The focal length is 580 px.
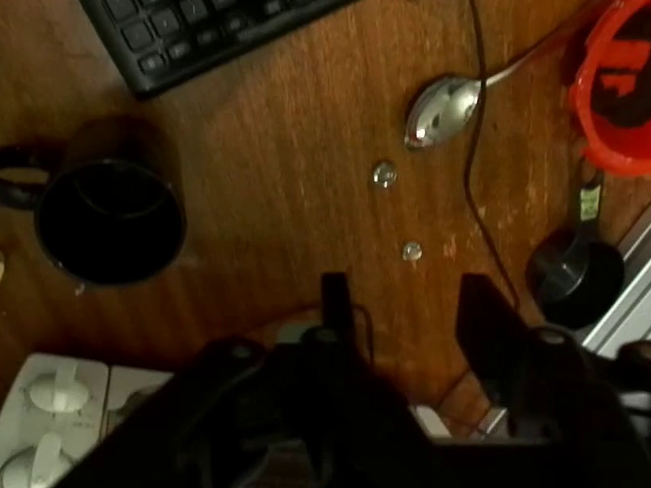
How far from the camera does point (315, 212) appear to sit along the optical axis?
460 mm

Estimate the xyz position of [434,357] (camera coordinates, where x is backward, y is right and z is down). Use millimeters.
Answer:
(-564, 105, 110)

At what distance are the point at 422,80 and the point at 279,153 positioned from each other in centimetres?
11.8

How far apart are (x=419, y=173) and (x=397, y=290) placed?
0.359 ft

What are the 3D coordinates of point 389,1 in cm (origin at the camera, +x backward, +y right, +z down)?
(-39.9, 4.3, -16.6)

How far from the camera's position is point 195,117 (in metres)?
0.402

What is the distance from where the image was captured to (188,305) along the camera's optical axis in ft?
1.542

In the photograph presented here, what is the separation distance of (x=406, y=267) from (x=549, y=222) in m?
0.133

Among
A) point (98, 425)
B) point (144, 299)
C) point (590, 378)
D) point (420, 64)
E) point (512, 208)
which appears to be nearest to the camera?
point (590, 378)

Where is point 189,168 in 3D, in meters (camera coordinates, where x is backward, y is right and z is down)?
(-0.418, -0.100, -0.055)

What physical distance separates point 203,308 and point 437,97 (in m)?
0.248

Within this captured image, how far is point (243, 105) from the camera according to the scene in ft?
1.333

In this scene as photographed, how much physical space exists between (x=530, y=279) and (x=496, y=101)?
0.175 m

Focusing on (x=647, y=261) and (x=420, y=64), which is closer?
(x=420, y=64)

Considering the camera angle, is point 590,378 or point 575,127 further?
point 575,127

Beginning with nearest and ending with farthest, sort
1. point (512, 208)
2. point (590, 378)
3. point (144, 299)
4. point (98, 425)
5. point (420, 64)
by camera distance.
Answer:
point (590, 378), point (98, 425), point (420, 64), point (144, 299), point (512, 208)

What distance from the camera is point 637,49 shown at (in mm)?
452

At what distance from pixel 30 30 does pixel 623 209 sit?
498mm

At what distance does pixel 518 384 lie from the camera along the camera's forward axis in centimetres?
13.3

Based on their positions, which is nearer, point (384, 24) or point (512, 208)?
point (384, 24)

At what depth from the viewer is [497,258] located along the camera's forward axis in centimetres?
52.5

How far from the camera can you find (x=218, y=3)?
0.357 metres

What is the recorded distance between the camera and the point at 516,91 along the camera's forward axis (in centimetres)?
45.5
